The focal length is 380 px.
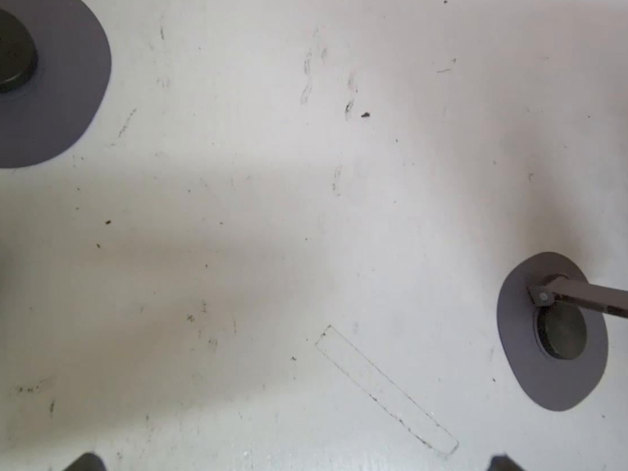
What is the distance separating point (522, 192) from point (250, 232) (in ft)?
0.57

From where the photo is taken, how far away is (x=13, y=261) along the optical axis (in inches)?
5.49

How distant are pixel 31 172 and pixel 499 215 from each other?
0.780ft

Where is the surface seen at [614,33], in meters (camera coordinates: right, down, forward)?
(0.232, -0.144, 0.315)

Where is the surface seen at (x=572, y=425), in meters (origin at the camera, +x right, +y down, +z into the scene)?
(0.150, 0.104, 0.221)

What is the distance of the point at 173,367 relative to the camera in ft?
0.50

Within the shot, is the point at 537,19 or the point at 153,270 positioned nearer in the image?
the point at 153,270

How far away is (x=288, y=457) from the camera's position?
16.0 centimetres

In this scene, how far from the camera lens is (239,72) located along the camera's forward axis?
0.19 m

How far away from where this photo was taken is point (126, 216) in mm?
157

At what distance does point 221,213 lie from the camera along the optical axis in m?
0.17

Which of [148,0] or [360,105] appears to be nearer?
[148,0]

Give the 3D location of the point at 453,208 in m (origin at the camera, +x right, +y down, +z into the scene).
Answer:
(0.079, -0.014, 0.221)

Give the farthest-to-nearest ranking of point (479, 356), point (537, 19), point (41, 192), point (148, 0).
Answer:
point (537, 19) → point (479, 356) → point (148, 0) → point (41, 192)

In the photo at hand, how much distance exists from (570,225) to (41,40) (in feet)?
0.99

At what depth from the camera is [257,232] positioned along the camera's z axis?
0.580ft

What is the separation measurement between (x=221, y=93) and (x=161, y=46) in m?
0.03

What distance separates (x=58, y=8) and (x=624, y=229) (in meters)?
0.35

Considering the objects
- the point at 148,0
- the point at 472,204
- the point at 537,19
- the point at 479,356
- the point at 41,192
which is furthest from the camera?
the point at 537,19

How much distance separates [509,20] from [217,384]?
284mm

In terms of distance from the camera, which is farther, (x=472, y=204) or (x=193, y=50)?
(x=472, y=204)

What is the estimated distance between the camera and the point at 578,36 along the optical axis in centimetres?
29.8

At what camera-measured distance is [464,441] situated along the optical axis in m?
0.19
